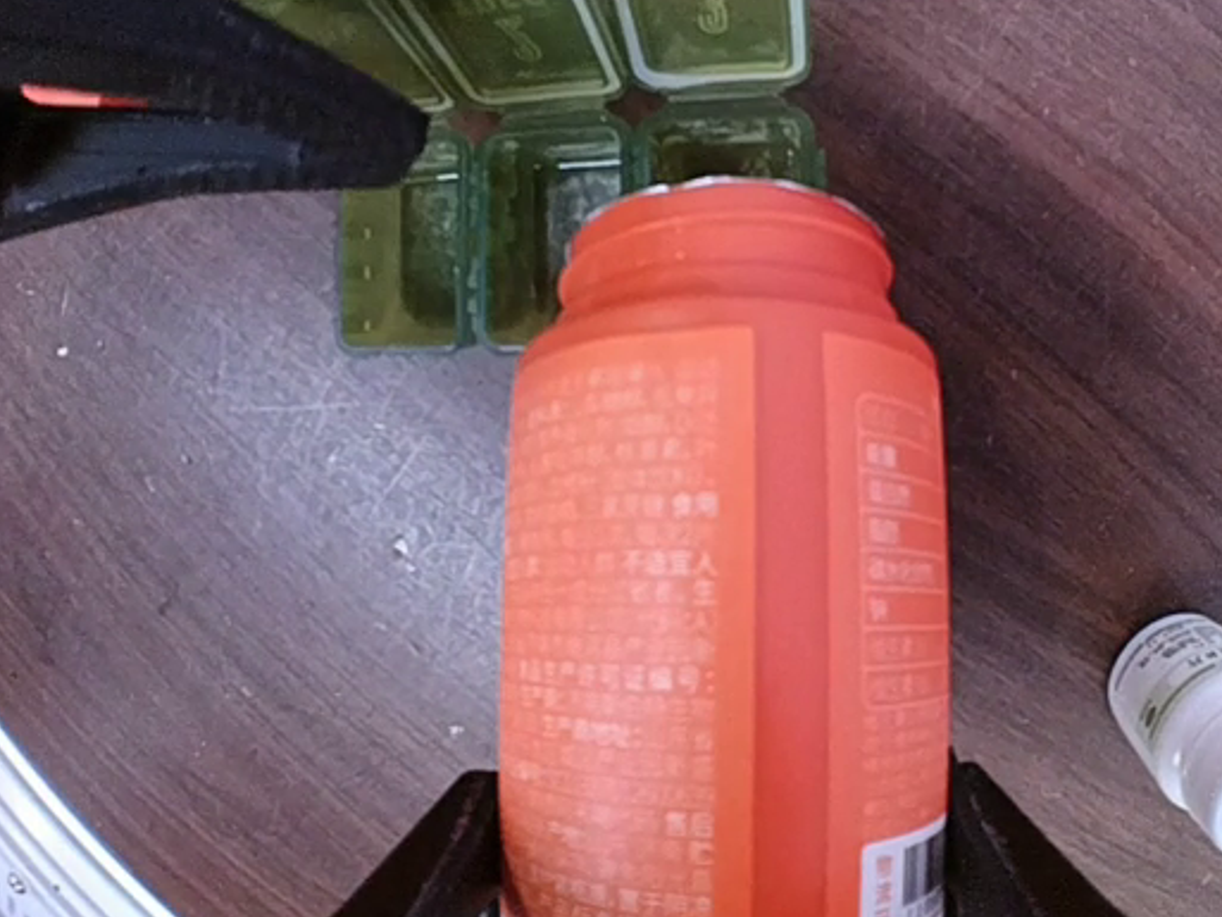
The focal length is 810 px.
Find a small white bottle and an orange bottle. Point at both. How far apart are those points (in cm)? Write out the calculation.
Small white bottle: pixel (1216, 722), depth ≈ 10.5 cm
Orange bottle: pixel (725, 658), depth ≈ 6.9 cm
Difference across the image ≈ 8.6 cm
Depth difference = 10.5 - 6.9 = 3.6 cm
Distance = sqrt(difference across the image^2 + depth difference^2) = sqrt(8.6^2 + 3.6^2) = 9.3 cm
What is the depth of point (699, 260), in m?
0.086
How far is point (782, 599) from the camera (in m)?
0.071
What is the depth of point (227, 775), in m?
0.177
